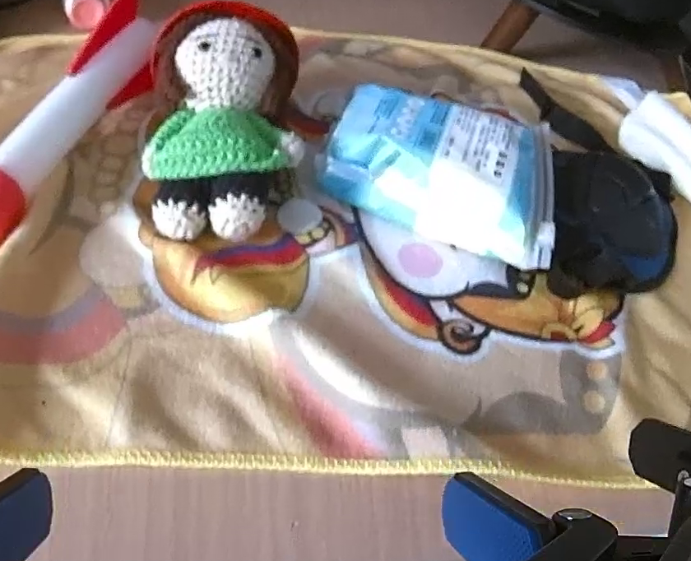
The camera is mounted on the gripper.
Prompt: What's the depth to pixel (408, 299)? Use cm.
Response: ~26.4cm

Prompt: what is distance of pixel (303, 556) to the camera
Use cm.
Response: ~18.6cm

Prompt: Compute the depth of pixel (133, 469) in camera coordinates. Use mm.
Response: ~194mm

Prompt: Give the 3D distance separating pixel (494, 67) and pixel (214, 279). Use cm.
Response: ~28.4cm

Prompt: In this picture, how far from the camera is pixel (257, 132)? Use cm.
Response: ~27.4cm

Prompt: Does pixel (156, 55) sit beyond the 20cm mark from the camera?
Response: yes

